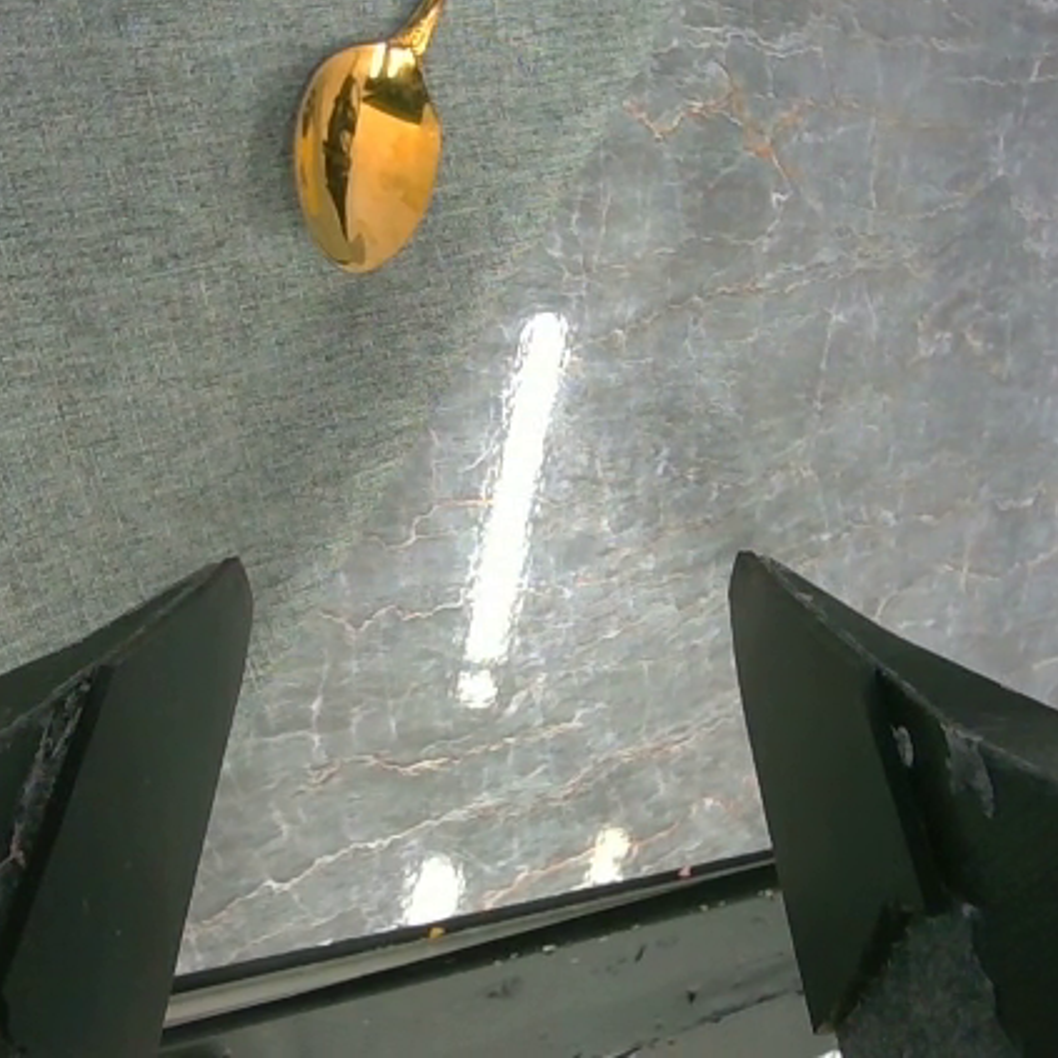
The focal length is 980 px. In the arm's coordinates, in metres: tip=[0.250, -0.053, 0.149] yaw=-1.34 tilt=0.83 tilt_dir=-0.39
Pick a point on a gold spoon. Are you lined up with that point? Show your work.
Gold spoon: at (368, 133)
Spot straight below the gripper: (213, 430)
Offset right in the picture ≈ 0.035 m
Offset up in the picture ≈ 0.076 m
Picture right, in the arm's axes = (cos(yaw), sin(yaw)) = (cos(-1.34), sin(-1.34)) = (0.229, -0.973)
Picture up, in the arm's axes = (-sin(yaw), cos(yaw)) = (0.973, 0.229)
Move = offset right · picture right + offset up · picture up = 0.035 · (0.229, -0.973) + 0.076 · (0.973, 0.229) = (0.082, -0.017) m
Target = tip + move = (0.250, -0.053) + (0.082, -0.017) = (0.332, -0.070) m
Distance to move = √(0.082² + (-0.017)²) = 0.084 m
Lined up (within 0.02 m)? 0.084 ≥ 0.02, so no
